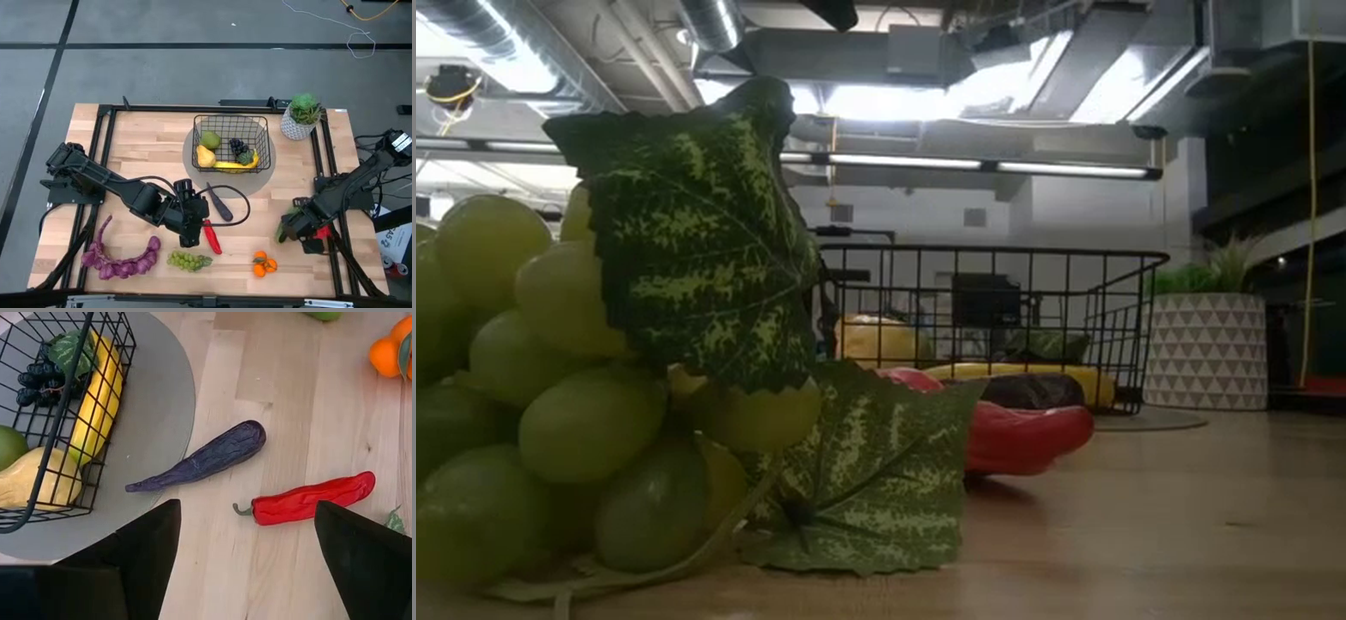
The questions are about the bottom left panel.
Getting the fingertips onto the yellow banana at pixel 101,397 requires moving 15.7 cm left, 2.1 cm up and 25.0 cm forward.
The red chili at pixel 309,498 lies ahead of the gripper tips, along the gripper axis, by 15.5 cm.
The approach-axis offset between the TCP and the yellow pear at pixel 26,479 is 15.3 cm.
